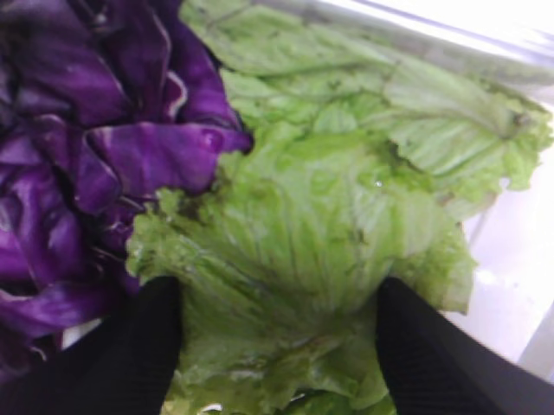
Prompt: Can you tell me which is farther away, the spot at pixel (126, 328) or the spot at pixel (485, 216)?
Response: The spot at pixel (485, 216)

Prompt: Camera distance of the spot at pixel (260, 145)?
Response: About 3.5 in

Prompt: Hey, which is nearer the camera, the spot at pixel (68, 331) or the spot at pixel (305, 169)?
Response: The spot at pixel (305, 169)

